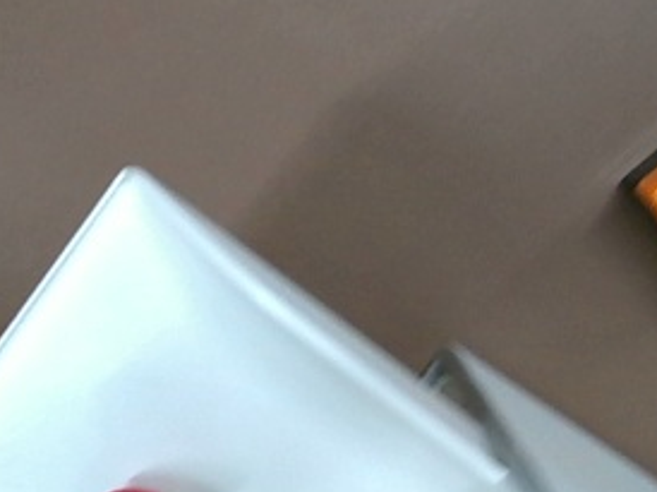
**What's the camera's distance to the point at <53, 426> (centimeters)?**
About 40.5 centimeters

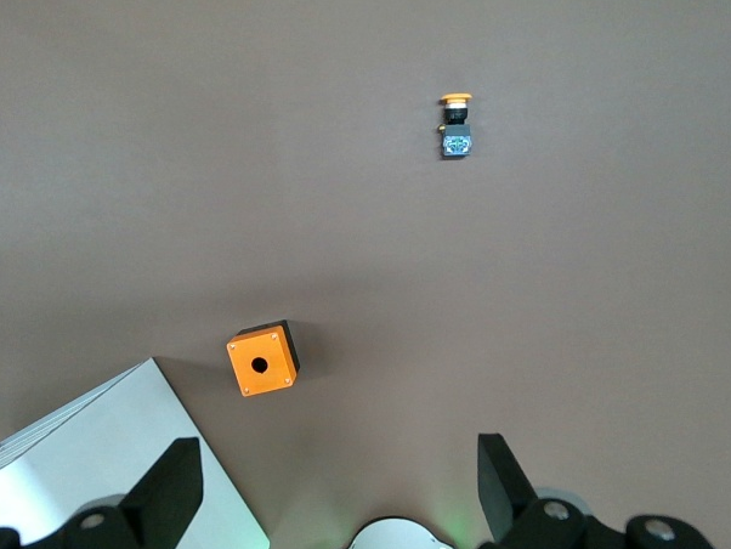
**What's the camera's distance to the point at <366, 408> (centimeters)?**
About 69.8 centimeters

